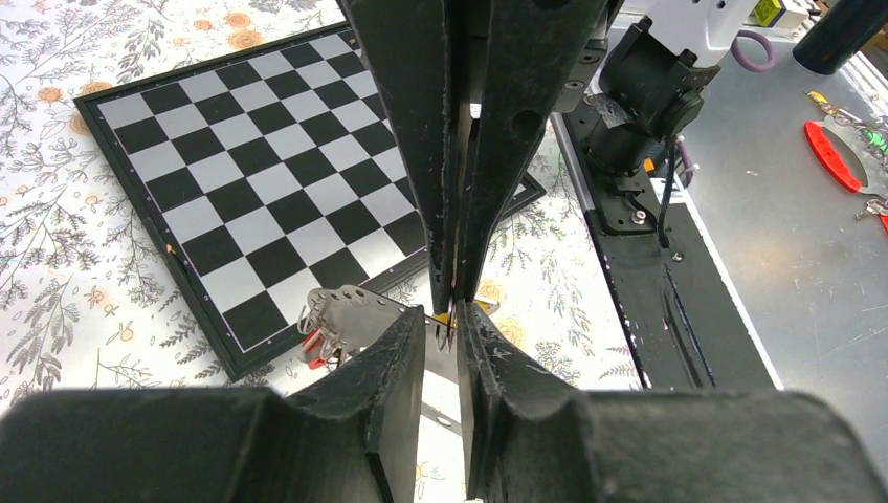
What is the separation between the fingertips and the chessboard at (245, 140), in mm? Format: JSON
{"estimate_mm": 344}
